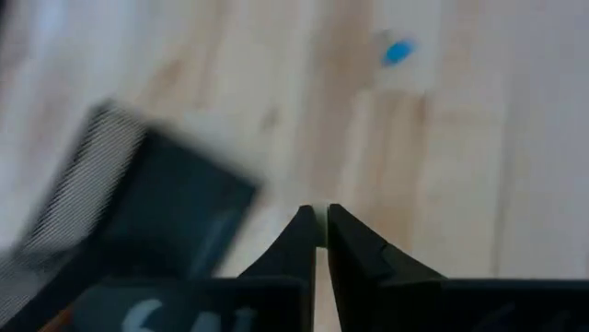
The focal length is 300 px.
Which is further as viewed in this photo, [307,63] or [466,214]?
[307,63]

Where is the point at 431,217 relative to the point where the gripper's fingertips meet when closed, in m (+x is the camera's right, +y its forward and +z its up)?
(0.068, 0.061, -0.009)

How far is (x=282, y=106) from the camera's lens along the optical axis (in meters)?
0.204

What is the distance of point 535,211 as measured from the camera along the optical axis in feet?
0.520

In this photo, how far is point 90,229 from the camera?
216 mm

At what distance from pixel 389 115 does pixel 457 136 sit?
0.134ft

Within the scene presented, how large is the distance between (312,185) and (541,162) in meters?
0.128

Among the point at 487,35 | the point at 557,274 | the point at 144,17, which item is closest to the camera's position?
the point at 557,274

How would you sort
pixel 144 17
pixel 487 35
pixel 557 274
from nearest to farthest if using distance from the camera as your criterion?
pixel 557 274
pixel 487 35
pixel 144 17

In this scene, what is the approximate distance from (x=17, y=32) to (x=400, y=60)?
0.352 metres

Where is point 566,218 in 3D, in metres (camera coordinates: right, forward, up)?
(0.142, 0.155, -0.026)

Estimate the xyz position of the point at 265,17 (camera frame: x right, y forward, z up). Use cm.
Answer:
(-2.3, 21.8, 11.1)

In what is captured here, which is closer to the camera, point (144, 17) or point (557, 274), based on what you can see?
point (557, 274)

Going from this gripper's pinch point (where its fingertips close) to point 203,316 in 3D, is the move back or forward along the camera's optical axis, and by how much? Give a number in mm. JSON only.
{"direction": "back", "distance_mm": 74}

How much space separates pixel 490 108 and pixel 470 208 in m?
0.059

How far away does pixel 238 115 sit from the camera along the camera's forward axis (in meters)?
0.211

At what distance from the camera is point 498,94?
0.562 feet

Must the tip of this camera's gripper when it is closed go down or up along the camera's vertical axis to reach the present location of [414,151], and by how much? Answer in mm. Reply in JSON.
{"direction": "up", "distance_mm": 29}

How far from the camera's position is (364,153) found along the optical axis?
186 mm

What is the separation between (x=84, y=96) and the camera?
251 mm

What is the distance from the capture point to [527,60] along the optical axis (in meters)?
0.170

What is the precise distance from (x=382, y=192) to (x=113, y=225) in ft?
0.644

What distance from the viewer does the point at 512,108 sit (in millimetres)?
168

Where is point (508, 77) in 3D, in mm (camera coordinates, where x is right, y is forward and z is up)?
(123, 171, 53)

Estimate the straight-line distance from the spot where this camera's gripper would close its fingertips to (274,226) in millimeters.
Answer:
89

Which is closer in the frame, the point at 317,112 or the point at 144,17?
the point at 317,112

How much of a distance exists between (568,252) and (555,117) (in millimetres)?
72
